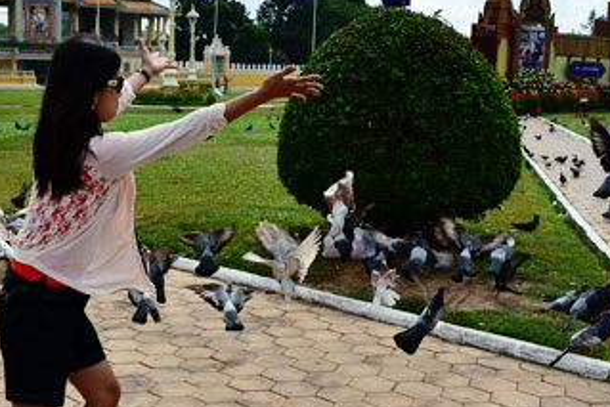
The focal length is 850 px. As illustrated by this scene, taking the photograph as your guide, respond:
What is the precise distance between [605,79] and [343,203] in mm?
39020

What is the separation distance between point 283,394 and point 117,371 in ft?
3.44

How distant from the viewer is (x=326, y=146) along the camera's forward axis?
7.54 meters

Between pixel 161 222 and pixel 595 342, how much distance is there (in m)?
5.37

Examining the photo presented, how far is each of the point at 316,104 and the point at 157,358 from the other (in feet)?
10.3

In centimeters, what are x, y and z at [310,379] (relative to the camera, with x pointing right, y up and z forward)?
(3, -107, 515)

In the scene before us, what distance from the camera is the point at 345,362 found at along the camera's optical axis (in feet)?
18.0

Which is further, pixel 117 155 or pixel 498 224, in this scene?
pixel 498 224

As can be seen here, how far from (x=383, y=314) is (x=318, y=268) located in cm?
140

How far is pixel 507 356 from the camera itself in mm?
5712

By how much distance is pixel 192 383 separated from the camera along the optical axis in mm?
4984

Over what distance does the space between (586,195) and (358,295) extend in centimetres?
767

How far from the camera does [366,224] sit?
7.94 m

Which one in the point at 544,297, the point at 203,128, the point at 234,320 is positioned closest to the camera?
the point at 203,128

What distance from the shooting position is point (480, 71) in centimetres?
779

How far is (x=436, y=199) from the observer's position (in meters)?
7.43

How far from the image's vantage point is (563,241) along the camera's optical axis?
9.28m

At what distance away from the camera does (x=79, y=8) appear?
6395 cm

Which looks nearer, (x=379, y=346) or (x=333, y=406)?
(x=333, y=406)

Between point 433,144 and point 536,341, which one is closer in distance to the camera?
point 536,341

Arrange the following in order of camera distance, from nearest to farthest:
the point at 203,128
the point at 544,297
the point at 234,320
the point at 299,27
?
the point at 203,128 < the point at 234,320 < the point at 544,297 < the point at 299,27

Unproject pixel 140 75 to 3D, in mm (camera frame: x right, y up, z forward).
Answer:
(-714, 557, 3685)

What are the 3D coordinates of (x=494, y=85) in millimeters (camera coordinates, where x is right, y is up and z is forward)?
(1651, 1038, 7859)
